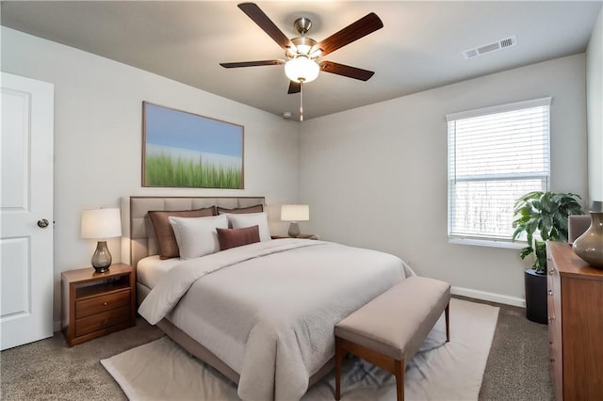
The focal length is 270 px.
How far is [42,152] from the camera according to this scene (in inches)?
94.6

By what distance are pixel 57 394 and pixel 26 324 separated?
99 cm

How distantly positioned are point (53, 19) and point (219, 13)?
4.52 feet

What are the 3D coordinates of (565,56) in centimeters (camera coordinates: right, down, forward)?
(269, -146, 279)

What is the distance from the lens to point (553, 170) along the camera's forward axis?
2877 mm

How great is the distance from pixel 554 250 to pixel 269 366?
1891 mm

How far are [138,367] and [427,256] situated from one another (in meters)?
3.40

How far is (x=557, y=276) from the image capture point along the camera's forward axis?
1.42 m

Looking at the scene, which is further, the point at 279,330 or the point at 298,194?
the point at 298,194

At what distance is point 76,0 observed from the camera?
2023 mm

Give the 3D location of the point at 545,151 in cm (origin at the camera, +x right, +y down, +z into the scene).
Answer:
(260, -53, 291)

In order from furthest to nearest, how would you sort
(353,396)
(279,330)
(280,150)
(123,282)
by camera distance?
(280,150), (123,282), (353,396), (279,330)

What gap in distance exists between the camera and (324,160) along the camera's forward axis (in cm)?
478

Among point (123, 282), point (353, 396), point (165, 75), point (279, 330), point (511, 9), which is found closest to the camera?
point (279, 330)

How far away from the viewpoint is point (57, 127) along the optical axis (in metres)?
2.57

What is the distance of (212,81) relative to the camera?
338 centimetres

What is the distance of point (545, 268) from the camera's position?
2742mm

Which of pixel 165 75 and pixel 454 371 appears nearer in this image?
pixel 454 371

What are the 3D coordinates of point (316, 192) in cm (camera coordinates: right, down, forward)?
(26, -14, 491)

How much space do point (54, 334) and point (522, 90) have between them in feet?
17.4

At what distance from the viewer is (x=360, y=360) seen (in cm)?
212

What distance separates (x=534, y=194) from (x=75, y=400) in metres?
4.06
